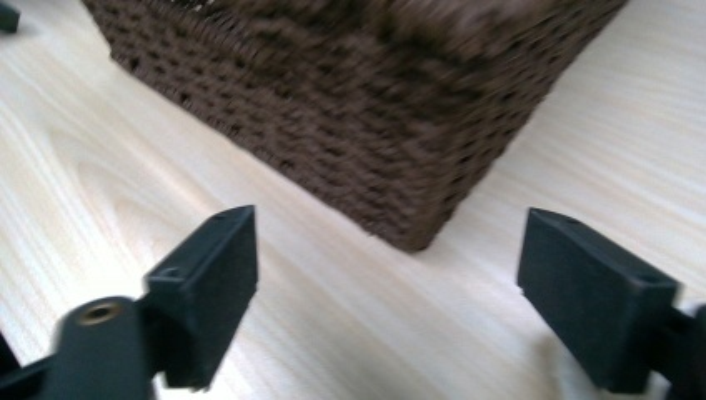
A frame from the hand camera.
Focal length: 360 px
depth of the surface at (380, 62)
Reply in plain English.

It's 11.2 centimetres away.

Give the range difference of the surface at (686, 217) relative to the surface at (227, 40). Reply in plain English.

3.2 centimetres more distance.

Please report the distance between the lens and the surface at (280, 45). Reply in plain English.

13.6 centimetres or so.

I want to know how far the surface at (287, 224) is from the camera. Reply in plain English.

Around 18.9 centimetres.

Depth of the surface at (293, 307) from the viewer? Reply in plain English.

It's roughly 16.5 centimetres from the lens.

